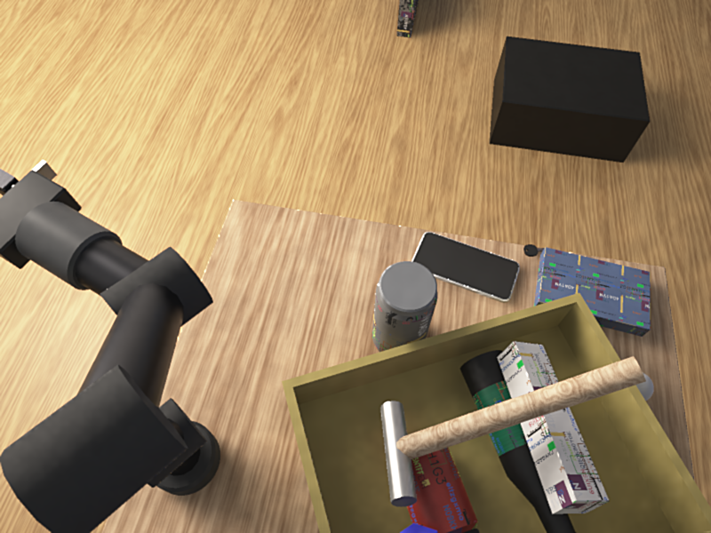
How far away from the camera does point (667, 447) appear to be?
583 millimetres

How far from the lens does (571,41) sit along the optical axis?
2.248 m

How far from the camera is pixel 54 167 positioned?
185.7 centimetres

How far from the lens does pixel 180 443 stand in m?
0.282

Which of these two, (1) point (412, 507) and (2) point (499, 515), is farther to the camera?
(2) point (499, 515)

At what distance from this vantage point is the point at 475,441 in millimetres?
655

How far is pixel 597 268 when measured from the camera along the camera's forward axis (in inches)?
30.02

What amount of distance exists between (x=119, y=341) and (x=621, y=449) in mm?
604

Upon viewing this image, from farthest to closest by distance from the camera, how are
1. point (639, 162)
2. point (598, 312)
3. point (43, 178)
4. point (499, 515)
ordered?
point (639, 162), point (598, 312), point (499, 515), point (43, 178)

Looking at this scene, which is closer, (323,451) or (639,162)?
(323,451)

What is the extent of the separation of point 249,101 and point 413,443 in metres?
1.765

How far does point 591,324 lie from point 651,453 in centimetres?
16.0

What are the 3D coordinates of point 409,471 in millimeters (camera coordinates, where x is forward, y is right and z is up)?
(549, 57, -216)

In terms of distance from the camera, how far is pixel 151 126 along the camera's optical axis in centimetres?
196.5

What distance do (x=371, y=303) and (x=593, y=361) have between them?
0.305 meters

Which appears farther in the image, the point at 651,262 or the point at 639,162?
the point at 639,162

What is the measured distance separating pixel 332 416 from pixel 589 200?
1.465m

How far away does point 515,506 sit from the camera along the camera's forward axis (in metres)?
0.616

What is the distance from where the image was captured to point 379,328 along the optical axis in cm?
65.7

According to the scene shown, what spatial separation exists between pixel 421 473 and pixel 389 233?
37.5cm

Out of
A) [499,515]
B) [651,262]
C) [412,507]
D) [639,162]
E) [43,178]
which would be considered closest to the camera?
[43,178]

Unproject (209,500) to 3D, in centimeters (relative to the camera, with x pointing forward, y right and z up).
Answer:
(62.0, -17.4, -27.8)

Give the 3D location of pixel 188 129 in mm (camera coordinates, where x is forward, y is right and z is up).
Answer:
(1960, -626, 516)
